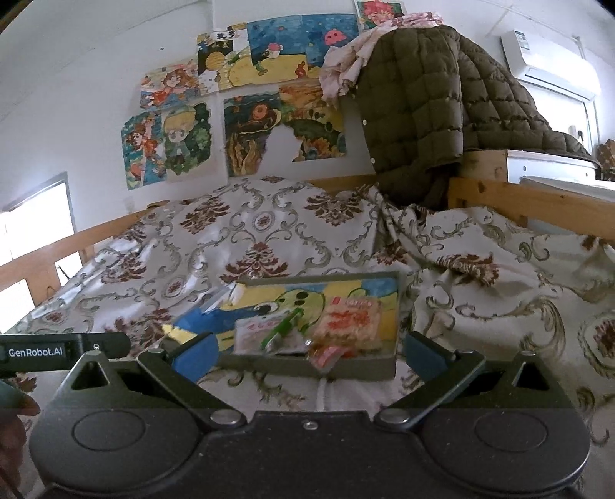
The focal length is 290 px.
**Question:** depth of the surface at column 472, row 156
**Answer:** 59.5cm.

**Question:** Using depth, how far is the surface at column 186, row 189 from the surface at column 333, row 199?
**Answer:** 77.5cm.

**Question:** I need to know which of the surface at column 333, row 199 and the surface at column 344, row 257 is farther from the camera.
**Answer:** The surface at column 333, row 199.

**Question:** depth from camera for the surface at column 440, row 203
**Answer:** 74.7cm.

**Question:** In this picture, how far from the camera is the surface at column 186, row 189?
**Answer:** 123.1cm.

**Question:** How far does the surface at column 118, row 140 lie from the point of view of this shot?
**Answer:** 113.6cm.

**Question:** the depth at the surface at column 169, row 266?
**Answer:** 69.0cm.

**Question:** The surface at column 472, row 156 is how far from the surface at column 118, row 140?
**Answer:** 154.5cm.

